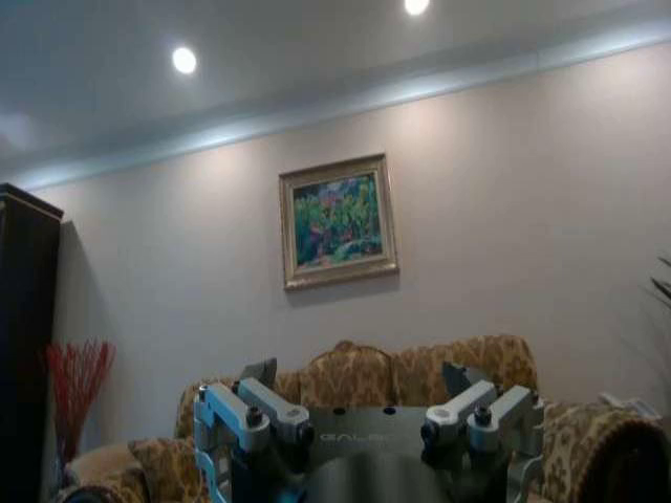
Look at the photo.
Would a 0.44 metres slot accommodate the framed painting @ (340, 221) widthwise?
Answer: No.
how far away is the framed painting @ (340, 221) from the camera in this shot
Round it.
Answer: Approximately 238 centimetres.
